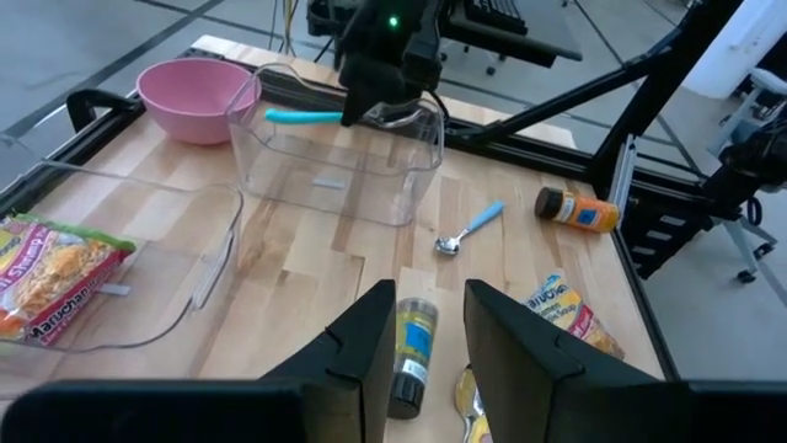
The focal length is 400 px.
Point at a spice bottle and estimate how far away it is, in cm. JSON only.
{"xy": [412, 351], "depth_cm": 35.4}
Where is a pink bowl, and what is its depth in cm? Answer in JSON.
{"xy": [197, 95], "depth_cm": 57.8}
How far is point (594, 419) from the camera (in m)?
0.049
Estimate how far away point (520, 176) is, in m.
0.675
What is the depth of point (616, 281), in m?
0.543
